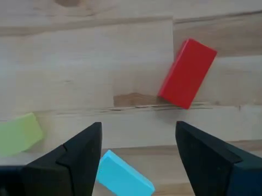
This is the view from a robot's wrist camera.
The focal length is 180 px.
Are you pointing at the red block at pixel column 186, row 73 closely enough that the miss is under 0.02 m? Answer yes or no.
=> No
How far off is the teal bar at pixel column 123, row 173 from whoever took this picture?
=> 0.179 m
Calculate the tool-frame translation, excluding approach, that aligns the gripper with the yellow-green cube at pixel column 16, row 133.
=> Left 0.107 m; down 0.029 m
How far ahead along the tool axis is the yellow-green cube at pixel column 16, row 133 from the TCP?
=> 0.040 m
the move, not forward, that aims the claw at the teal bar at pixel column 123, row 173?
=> Left 0.011 m; down 0.079 m
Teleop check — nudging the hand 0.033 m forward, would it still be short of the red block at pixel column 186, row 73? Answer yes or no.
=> Yes
